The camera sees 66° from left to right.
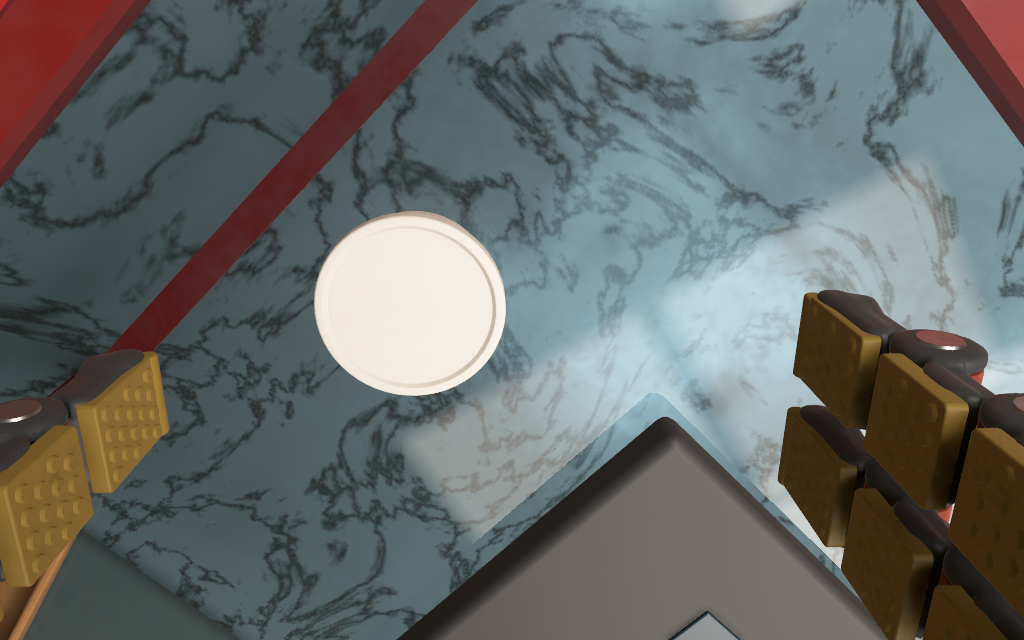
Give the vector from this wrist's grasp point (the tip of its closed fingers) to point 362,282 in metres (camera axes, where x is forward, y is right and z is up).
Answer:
(0.240, -0.071, 0.034)

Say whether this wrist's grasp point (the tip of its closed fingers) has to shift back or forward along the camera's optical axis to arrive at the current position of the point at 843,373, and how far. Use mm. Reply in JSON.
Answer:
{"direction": "back", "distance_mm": 24}

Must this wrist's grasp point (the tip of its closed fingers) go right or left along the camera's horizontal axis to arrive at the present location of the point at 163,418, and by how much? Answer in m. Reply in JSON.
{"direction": "left", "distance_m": 0.066}

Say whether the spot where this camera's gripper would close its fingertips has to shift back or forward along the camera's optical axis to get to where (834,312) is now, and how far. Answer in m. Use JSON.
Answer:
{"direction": "back", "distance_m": 0.019}

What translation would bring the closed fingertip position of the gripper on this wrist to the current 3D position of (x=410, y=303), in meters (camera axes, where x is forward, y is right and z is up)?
(0.245, -0.046, 0.023)

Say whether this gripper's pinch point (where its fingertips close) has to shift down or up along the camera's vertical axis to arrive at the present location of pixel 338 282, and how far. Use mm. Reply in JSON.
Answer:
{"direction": "up", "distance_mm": 34}

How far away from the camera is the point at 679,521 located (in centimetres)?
47.6

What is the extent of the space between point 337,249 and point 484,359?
96mm

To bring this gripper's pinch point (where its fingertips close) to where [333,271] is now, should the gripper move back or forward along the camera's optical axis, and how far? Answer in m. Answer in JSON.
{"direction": "forward", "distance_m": 0.237}

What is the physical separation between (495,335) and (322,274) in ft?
0.312

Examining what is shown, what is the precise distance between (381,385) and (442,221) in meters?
0.097

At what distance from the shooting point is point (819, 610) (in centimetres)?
50.3

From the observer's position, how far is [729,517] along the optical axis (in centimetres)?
47.6

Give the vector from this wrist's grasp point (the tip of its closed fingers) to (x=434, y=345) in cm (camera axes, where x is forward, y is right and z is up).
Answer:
(25.3, -3.5, 0.1)

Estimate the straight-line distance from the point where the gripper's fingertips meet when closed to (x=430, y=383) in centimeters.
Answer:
26.4

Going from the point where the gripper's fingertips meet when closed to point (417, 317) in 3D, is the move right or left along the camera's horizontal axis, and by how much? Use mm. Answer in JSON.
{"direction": "left", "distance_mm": 43}

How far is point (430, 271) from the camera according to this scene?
407mm

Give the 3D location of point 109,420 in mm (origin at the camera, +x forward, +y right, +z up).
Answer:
(142, -73, -18)

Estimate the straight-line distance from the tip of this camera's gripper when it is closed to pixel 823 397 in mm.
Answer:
69

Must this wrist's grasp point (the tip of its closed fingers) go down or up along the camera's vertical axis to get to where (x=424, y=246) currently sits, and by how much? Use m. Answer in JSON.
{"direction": "up", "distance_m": 0.052}
